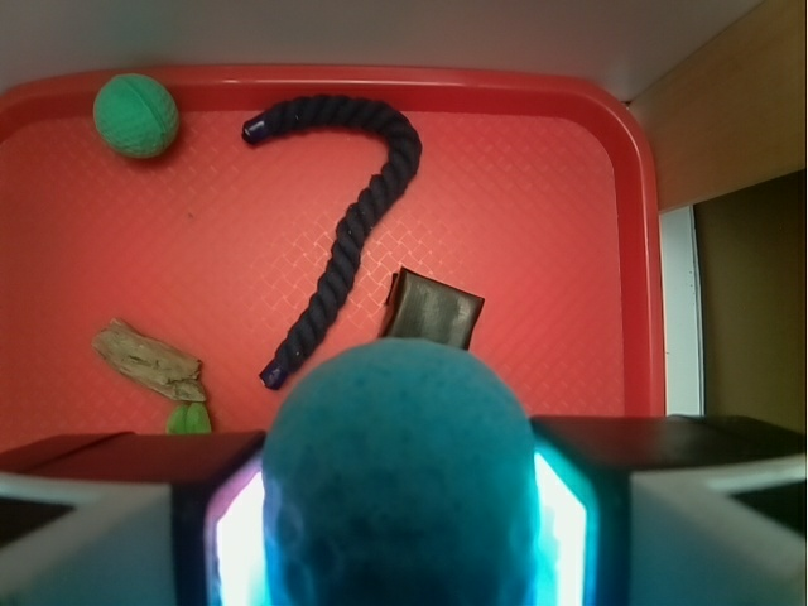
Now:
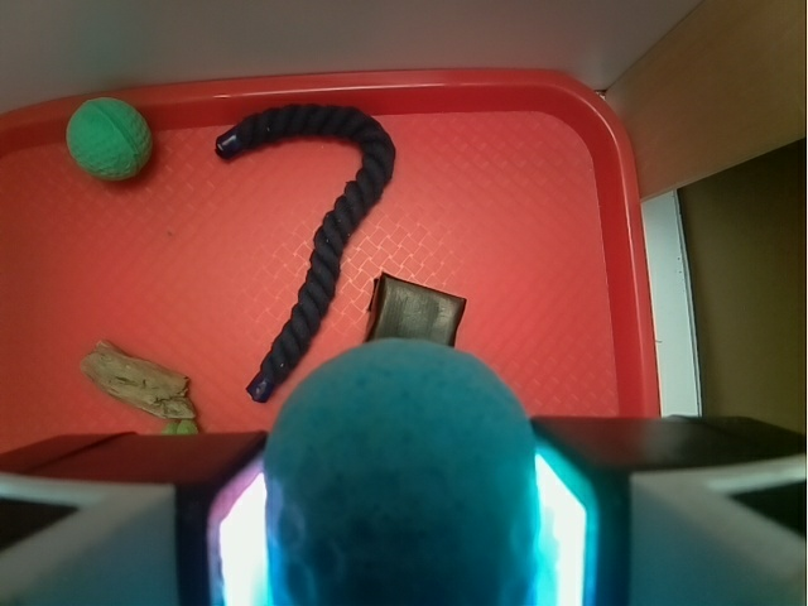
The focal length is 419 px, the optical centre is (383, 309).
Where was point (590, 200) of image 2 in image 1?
[608, 209]
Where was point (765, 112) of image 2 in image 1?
[789, 135]
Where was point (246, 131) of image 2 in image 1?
[275, 118]
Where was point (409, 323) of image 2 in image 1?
[427, 319]
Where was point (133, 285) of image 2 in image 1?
[150, 265]
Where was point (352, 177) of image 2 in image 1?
[378, 171]
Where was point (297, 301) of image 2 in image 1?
[316, 290]
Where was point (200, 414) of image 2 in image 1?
[210, 398]
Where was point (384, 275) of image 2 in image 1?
[404, 270]
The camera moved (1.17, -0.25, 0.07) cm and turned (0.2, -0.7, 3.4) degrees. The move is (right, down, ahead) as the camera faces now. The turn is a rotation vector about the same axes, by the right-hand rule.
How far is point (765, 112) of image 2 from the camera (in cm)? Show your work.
Match in image 1: (789, 135)
Lens distortion: too large to triangulate
Depth ~ 15.0 cm
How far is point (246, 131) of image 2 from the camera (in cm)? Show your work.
Match in image 1: (275, 118)
Lens distortion: small
Corrected for the turn = (275, 118) rotated by (-0.2, 0.7, -3.4) degrees = (270, 127)
Parallax in x = 270 - 246 = 24 px
Pixels from centre = 270 - 383 = -113 px
Depth = (focal length * move right - pixels from centre * move ahead) / parallax = (419 * 1.17 - (-113) * 0.07) / 24 = (490.23 - (-7.91)) / 24 = 498.14 / 24 = 20.8 cm
